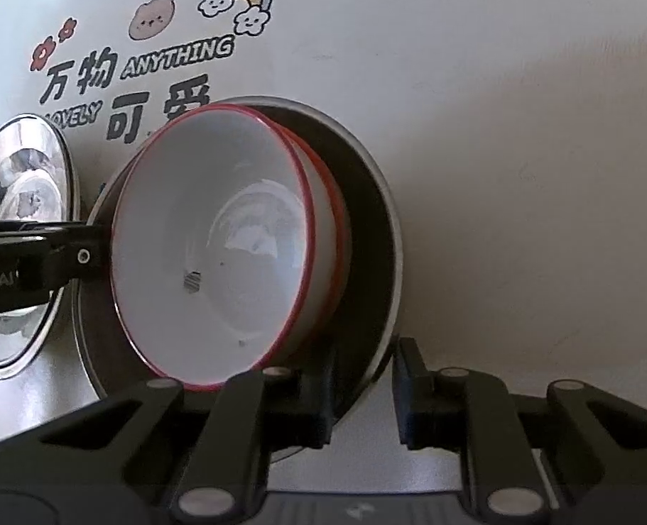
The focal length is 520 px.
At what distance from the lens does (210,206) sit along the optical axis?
0.167 m

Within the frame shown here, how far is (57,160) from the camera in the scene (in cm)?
27.0

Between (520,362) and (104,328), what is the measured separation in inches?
5.82

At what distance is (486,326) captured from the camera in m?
0.188

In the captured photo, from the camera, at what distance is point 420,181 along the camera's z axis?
0.208m

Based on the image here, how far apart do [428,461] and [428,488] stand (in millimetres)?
11

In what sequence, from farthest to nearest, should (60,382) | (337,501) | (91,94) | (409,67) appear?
(91,94)
(60,382)
(409,67)
(337,501)

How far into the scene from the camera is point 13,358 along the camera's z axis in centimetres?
26.0

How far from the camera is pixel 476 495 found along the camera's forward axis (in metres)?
0.057

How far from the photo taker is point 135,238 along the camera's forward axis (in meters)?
0.165

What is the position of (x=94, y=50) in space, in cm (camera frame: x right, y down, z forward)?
(-16.4, -14.5, 32.1)

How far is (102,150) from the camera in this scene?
11.63 inches

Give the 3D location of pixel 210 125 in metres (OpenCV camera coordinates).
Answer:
(-0.034, -0.040, 0.150)

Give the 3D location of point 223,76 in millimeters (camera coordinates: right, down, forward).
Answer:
(-55, -98, 263)

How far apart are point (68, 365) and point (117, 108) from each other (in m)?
0.157

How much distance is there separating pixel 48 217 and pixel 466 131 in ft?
0.817

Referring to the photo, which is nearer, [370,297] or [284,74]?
[370,297]

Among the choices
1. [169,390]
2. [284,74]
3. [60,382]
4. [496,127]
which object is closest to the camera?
[169,390]

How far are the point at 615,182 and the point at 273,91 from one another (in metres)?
0.164

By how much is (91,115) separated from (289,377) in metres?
0.278

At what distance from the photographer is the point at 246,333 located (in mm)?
159

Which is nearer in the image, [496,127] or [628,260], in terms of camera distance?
[628,260]

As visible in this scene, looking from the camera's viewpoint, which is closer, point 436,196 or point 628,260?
point 628,260
